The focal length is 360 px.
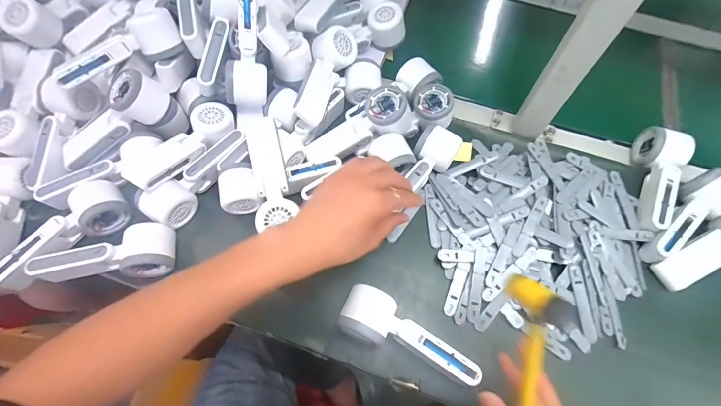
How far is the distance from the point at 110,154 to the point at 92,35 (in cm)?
20.0

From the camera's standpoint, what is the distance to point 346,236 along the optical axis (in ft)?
1.063

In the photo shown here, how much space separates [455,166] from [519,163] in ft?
0.314

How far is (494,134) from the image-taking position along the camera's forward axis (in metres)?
0.571

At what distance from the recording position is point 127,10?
0.530m

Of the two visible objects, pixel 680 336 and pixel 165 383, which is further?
pixel 165 383

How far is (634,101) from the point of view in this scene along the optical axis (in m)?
0.750

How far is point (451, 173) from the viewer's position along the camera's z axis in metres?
0.526

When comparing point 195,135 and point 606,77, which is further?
point 606,77

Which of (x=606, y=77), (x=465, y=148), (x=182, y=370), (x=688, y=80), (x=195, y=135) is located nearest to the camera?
(x=195, y=135)

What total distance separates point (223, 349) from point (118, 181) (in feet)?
1.093

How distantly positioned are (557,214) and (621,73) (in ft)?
1.590

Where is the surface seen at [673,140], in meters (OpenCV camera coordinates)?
(0.460, -0.092, 0.523)

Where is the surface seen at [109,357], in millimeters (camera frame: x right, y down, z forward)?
(-199, 122, 282)

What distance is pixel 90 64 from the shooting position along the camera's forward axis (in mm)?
447

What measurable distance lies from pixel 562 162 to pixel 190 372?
2.284 feet

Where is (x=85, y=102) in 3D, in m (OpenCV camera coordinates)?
(-0.388, -0.142, 0.505)

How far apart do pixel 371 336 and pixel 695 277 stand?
42.6cm

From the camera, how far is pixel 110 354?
0.927 ft

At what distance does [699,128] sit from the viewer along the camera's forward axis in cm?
123.4

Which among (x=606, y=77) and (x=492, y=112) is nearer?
(x=492, y=112)

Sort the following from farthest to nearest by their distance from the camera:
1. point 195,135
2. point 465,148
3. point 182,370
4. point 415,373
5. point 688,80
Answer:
point 688,80
point 182,370
point 465,148
point 195,135
point 415,373

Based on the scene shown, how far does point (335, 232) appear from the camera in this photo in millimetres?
320
